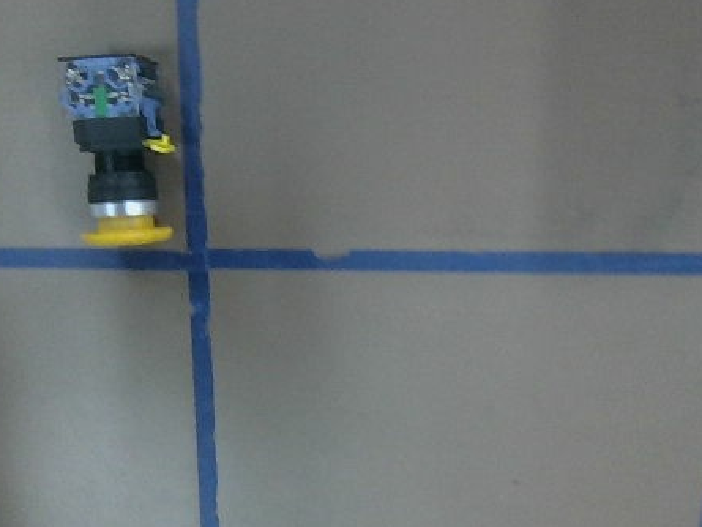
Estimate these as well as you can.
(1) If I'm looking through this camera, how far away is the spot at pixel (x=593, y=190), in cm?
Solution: 31.6 centimeters
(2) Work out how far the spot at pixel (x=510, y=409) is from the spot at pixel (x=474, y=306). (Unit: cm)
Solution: 5.2 centimeters
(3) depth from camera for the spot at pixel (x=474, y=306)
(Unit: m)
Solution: 0.330 meters
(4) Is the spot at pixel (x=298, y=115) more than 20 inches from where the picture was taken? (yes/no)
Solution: No
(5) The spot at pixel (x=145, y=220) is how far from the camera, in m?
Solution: 0.314 meters
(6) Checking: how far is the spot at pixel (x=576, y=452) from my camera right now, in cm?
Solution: 33.7 centimeters
